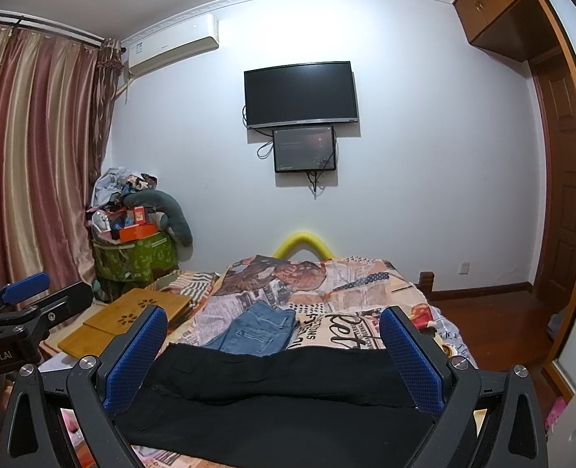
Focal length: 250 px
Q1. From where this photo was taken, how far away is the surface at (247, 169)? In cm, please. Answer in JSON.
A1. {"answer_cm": 171.1}

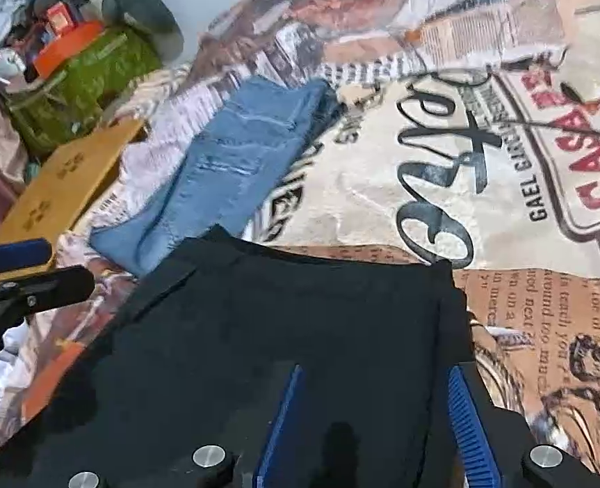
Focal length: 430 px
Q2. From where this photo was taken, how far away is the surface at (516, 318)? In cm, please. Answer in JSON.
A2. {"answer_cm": 22.3}

